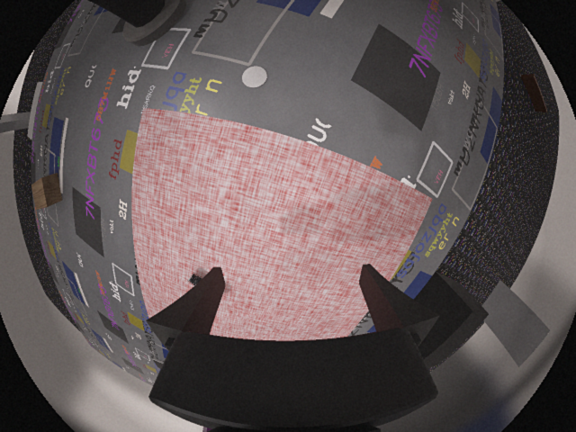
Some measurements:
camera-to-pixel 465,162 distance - 18 centimetres
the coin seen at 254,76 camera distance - 14 centimetres
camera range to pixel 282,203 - 19 centimetres
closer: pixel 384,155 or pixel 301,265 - pixel 384,155
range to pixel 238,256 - 21 centimetres
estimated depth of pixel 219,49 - 13 centimetres
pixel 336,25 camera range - 12 centimetres
